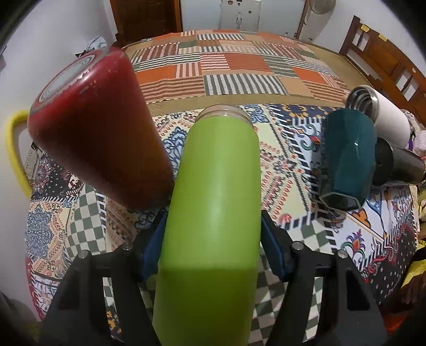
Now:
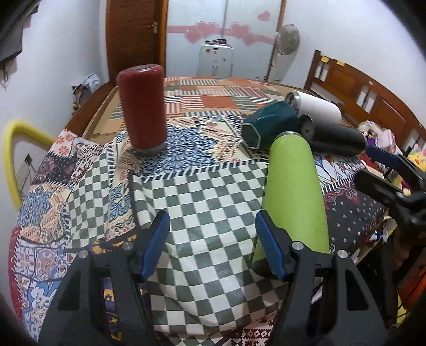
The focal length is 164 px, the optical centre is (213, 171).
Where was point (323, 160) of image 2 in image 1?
[383, 201]
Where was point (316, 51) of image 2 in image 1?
[355, 17]
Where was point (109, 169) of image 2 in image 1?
[100, 208]
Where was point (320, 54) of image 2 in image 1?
[360, 22]
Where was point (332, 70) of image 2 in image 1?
[372, 42]
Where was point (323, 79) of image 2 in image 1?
[361, 48]
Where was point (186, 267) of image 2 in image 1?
out of view
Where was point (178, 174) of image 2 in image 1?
hidden
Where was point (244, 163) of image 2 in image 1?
[295, 223]
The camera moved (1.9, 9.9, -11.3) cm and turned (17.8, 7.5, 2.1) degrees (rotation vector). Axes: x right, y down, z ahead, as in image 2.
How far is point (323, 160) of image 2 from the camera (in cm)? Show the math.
Same point in image 1: (383, 201)
Lens distortion: too large to triangulate
Depth by eye ~ 26.0 cm
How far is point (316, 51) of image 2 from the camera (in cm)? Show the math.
Same point in image 1: (355, 17)
Lens distortion: too large to triangulate
Depth by eye ~ 111.1 cm
